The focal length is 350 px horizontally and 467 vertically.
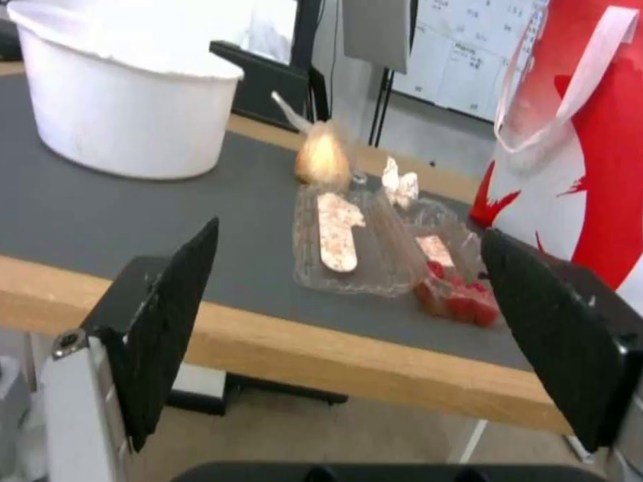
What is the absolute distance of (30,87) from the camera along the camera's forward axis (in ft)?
1.03

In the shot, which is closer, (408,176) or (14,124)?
(14,124)

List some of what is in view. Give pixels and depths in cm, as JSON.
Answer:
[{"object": "tray", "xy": [364, 242], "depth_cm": 35.8}]

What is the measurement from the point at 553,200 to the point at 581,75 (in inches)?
4.40

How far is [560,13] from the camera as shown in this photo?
381 millimetres

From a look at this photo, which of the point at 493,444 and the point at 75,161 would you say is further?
the point at 493,444

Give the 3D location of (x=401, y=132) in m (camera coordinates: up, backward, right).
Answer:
(0.758, -3.186, 0.743)

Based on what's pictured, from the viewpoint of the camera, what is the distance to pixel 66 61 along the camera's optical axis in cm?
28.1

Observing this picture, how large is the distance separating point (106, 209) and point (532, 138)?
1.456 ft

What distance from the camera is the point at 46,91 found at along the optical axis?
300 mm

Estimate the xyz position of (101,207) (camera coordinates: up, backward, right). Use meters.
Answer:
(0.021, -0.285, -0.184)

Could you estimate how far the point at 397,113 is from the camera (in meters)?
3.13

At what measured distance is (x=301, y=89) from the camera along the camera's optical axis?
69.0 cm

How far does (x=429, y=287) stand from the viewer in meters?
0.29

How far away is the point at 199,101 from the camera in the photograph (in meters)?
0.34

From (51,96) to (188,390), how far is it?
0.99 m

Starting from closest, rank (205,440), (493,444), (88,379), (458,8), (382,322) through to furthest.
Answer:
1. (88,379)
2. (382,322)
3. (205,440)
4. (493,444)
5. (458,8)

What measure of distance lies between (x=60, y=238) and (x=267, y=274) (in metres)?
0.15
